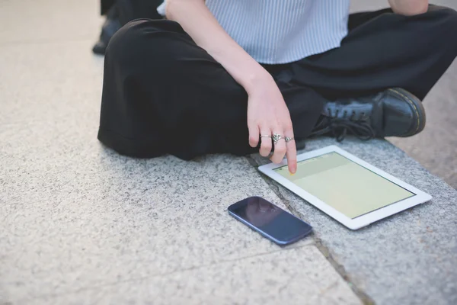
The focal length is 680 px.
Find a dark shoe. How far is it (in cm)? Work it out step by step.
Location: (373, 116)
Edges: (316, 125), (424, 110)
Span in pixels = √((424 − 316)² + (125 − 110)²) = 109 px
True span ≈ 20.7 cm
Depth = focal length × true span ÷ span in pixels = 680 × 20.7 ÷ 109 = 129.1 cm
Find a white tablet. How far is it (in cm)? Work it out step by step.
Location: (346, 187)
Edges: (259, 167), (428, 200)
Span in pixels = √((428 − 259)² + (200 − 167)²) = 172 px
True span ≈ 28.7 cm
Depth = focal length × true span ÷ span in pixels = 680 × 28.7 ÷ 172 = 113.5 cm
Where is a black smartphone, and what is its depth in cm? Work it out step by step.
Location: (270, 220)
Edges: (231, 204), (305, 235)
Span in pixels = √((305 − 231)² + (235 − 204)²) = 80 px
True span ≈ 12.2 cm
Depth = focal length × true span ÷ span in pixels = 680 × 12.2 ÷ 80 = 103.7 cm
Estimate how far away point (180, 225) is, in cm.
103.9
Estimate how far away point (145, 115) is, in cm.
119.1
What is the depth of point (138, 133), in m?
1.187
